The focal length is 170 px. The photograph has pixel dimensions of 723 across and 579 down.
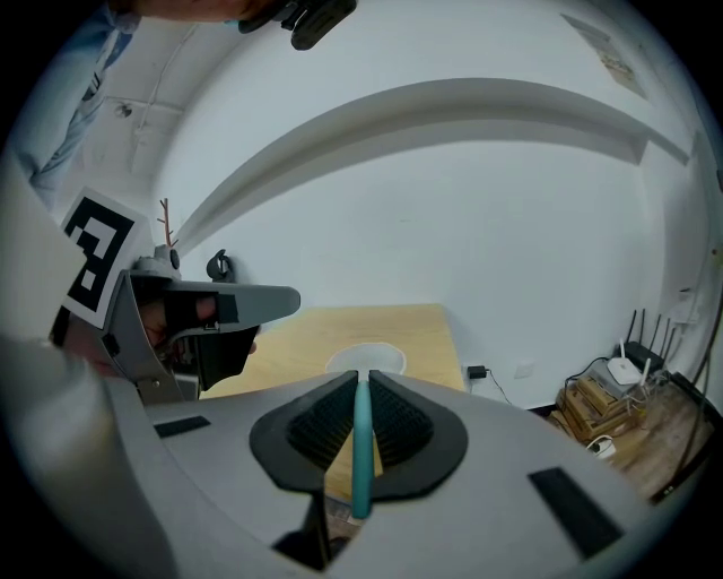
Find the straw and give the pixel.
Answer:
(359,452)

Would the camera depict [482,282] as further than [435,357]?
Yes

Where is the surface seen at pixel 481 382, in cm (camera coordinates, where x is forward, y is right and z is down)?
(62.7, 54.2, 43.8)

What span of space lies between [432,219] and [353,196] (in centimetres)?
32.4

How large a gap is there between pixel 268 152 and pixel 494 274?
105.3cm

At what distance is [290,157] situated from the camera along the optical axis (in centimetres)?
66.9

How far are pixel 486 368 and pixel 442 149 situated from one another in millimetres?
915

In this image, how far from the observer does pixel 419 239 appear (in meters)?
0.60

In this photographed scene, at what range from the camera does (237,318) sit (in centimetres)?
10.1

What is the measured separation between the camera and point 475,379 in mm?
630

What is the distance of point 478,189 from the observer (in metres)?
0.49

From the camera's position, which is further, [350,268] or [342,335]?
[350,268]

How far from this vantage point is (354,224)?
2.192 feet

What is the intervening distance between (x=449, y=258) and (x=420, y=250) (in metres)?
0.11

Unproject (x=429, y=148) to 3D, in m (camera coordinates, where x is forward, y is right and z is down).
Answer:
(0.510, 0.248, -0.514)

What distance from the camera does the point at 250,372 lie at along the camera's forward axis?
342mm

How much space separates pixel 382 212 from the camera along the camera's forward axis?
623mm

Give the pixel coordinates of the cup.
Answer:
(365, 360)

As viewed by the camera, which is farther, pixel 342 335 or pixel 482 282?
pixel 482 282
